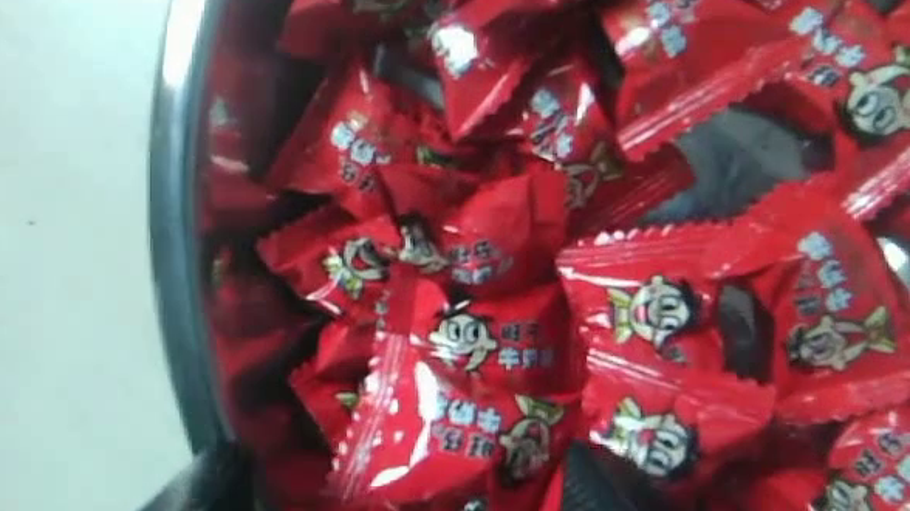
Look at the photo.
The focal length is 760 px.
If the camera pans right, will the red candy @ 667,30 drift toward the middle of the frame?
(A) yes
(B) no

(A) yes

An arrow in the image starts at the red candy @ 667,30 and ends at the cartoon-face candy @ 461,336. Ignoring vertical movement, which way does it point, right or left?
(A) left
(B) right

(A) left

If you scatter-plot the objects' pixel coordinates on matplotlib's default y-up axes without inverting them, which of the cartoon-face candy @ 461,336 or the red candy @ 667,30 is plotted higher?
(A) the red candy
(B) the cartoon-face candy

(B) the cartoon-face candy

